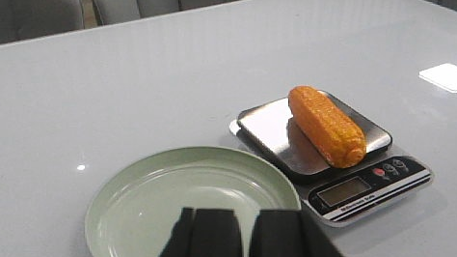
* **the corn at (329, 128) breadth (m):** 0.045
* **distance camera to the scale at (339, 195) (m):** 0.467
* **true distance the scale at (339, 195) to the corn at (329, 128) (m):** 0.067
